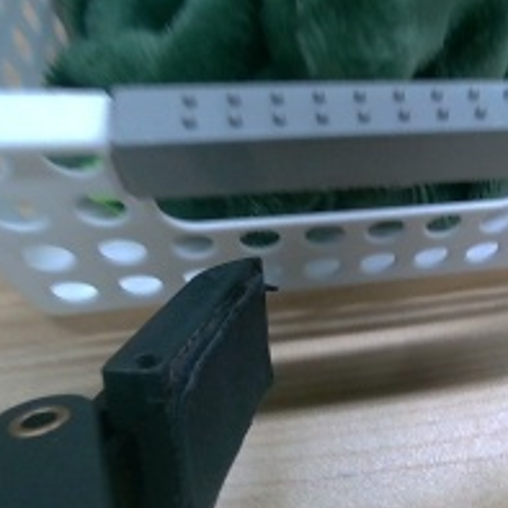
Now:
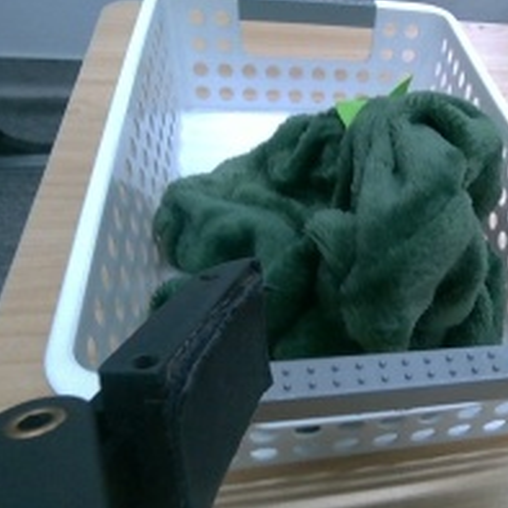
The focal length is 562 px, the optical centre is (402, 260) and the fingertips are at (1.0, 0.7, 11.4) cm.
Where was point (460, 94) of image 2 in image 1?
out of view
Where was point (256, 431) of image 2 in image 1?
[184, 244]
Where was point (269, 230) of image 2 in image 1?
out of view
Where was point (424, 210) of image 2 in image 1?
out of view
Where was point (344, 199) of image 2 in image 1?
out of view
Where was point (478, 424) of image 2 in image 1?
out of view
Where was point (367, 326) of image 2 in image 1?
[338, 53]
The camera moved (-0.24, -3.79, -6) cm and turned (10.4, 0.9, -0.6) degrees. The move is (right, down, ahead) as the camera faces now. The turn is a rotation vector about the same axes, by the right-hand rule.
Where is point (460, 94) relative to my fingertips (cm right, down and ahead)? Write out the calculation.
In image 1: out of view, so can't triangulate
Estimated depth ≈ 31.3 cm
Right of the camera = (x − centre x) × depth ÷ focal length = (460 − 402) × 31.3 ÷ 562 = 3.2 cm
Down from the camera = (y − centre y) × depth ÷ focal length = (94 − 260) × 31.3 ÷ 562 = -9.2 cm
Offset = (right, down, depth) − fingertips = (3.2, -9.2, 31.3) − (1.0, 0.7, 11.4) = (2.2, -9.9, 19.9) cm
Is that point where the fingertips would close? no
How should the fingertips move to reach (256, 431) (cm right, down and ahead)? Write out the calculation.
In image 1: (184, 244)
Lens distortion: small
With the camera's turn undone = (184, 244) rotated by (-10.4, -0.9, 0.6) degrees = (171, 345)
Disparity in y = 345 − 431 = -86 px
Pixels from centre = 345 − 260 = 85 px
Depth = (focal length × move down − pixels from centre × move ahead) ÷ disparity = (562 × (-3.79) − 85 × (-6)) ÷ (-86) = (-2129.98 − (-510)) ÷ (-86) = -1619.98 ÷ (-86) = 18.8 cm
Right of the camera = (x − centre x) × depth ÷ focal length = (256 − 402) × 18.8 ÷ 562 = -4.9 cm
Down from the camera = (y − centre y) × depth ÷ focal length = (431 − 260) × 18.8 ÷ 562 = 5.7 cm
Offset = (right, down, depth) − fingertips = (-4.9, 5.7, 18.8) − (1.0, 0.7, 11.4) = (-5.9, 5.0, 7.4) cm
Is that point where the fingertips would close? no
